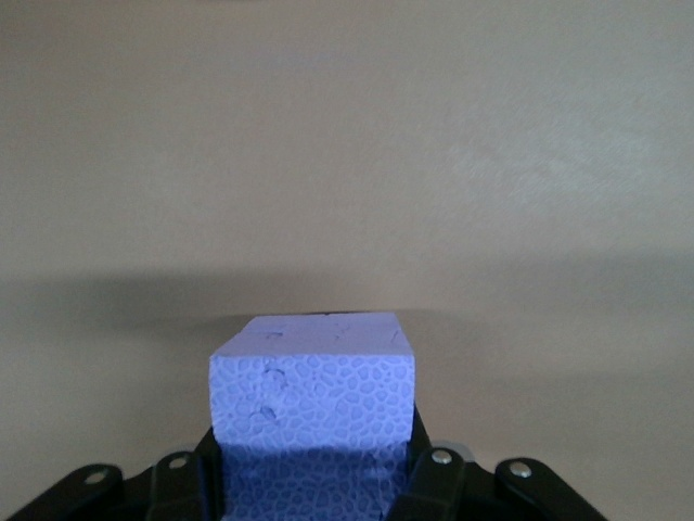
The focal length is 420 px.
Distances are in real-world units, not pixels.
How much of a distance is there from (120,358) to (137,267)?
1.95 inches

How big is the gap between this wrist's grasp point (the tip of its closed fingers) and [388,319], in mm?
47

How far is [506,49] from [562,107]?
0.039 meters

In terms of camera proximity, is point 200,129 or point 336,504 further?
point 200,129

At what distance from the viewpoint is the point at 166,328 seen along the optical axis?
21.8 centimetres

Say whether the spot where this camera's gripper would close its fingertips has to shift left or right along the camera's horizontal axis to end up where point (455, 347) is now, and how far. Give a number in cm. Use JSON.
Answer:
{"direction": "right", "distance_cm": 6.5}

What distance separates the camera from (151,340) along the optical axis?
219 millimetres

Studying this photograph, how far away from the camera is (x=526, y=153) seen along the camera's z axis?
0.673 feet

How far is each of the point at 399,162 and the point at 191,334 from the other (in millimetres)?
139

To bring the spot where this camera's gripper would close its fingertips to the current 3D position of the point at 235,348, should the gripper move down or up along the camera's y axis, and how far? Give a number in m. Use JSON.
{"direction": "up", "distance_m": 0.033}

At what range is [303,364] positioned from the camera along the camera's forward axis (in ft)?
0.384

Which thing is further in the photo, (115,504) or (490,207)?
(490,207)

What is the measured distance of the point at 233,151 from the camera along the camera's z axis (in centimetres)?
21.1

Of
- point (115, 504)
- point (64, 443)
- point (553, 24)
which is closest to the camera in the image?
point (115, 504)

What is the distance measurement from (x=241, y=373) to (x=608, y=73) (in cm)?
21.5

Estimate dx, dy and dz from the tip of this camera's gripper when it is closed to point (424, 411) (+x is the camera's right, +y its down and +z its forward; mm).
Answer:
(50, 18, 52)

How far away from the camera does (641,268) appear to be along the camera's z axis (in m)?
0.207

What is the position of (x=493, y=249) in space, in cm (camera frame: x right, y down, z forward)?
(7.2, -0.7, 20.9)

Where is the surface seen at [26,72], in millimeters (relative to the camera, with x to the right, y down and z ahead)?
(-165, -97, 212)

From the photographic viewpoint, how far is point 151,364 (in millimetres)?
220

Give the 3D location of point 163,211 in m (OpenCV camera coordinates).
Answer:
(-0.095, -0.026, 0.214)

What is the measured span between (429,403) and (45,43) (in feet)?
0.879

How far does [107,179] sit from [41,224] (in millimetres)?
43

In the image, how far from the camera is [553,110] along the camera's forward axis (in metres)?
0.203

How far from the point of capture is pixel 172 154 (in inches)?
8.35

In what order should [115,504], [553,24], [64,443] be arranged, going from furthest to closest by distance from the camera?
1. [64,443]
2. [553,24]
3. [115,504]
